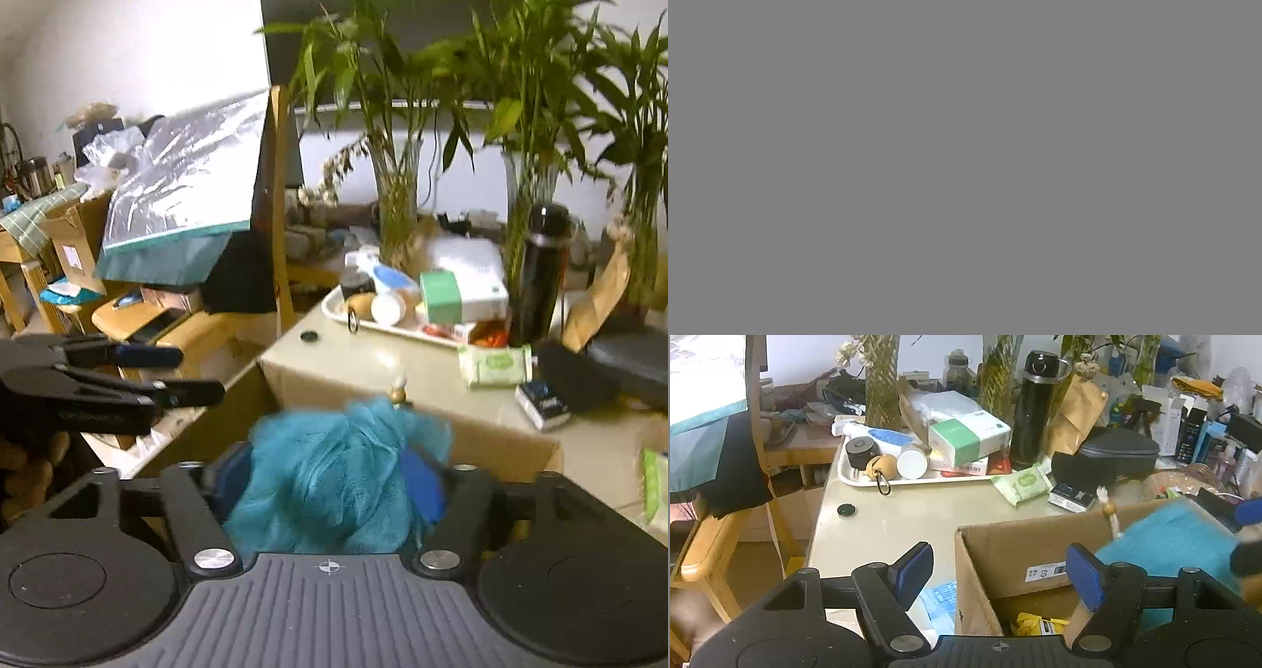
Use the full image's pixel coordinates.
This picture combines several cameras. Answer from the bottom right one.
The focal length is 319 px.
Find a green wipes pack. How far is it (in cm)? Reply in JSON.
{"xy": [1025, 484], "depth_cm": 56.3}
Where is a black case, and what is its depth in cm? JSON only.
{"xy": [1119, 448], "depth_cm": 63.2}
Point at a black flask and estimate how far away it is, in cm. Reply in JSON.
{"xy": [1035, 405], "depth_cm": 58.4}
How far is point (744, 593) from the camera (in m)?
0.721
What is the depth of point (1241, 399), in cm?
82.9
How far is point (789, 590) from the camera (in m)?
0.077
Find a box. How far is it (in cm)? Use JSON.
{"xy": [1003, 551], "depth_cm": 25.0}
